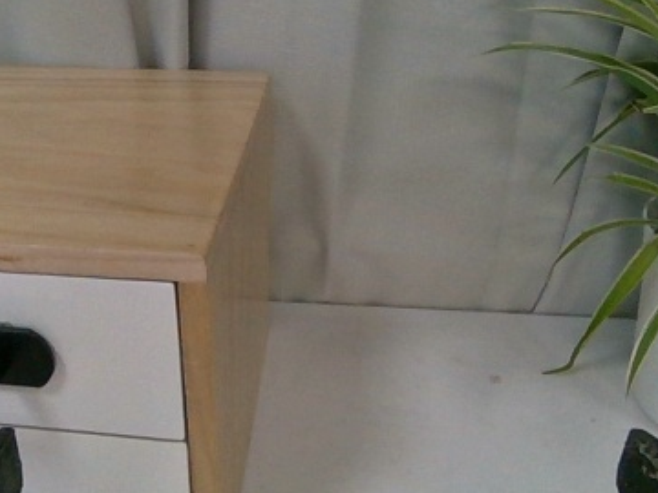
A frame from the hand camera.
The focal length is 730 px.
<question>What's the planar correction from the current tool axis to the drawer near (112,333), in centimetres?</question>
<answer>Shift 6.1 cm to the left and 9.1 cm down.</answer>
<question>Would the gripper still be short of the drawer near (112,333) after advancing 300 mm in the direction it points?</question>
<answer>nope</answer>
